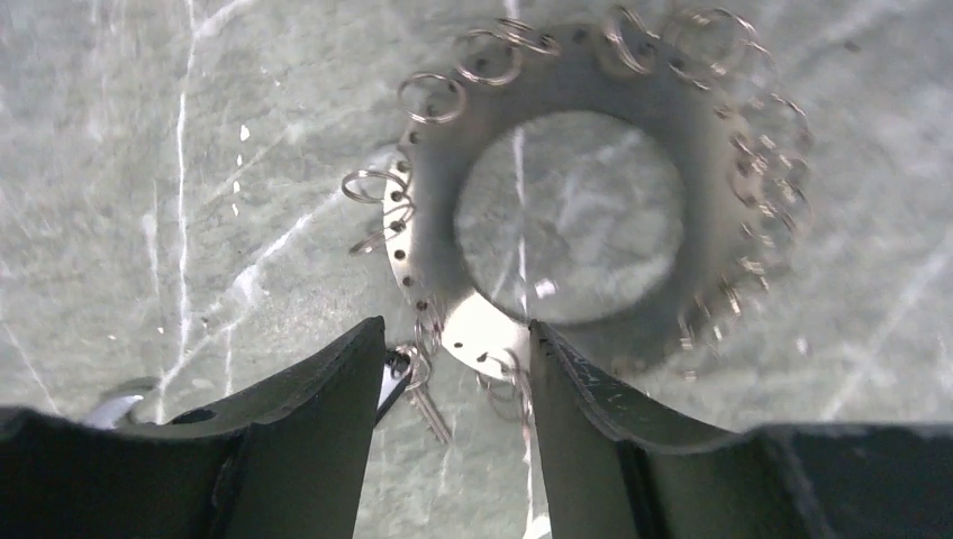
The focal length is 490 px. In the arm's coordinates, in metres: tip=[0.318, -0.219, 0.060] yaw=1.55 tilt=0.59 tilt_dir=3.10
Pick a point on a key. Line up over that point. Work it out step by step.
Key: at (418, 395)
Spot straight below the gripper: (458, 281)
Error right in the image ≈ -0.018 m
Error up in the image ≈ -0.054 m
Image right, in the arm's axes = (cos(yaw), sin(yaw)) = (cos(1.55), sin(1.55)) = (0.021, 1.000)
Image up, in the arm's axes = (-sin(yaw), cos(yaw)) = (-1.000, 0.021)
Move = error right × image right + error up × image up = -0.018 × (0.021, 1.000) + (-0.054) × (-1.000, 0.021) = (0.054, -0.019) m
Goal = tip + move = (0.318, -0.219) + (0.054, -0.019) = (0.372, -0.238) m
Length of the move = √(0.054² + (-0.019)²) = 0.057 m
Lined up already (within 0.02 m)? 0.057 ≥ 0.02, so no
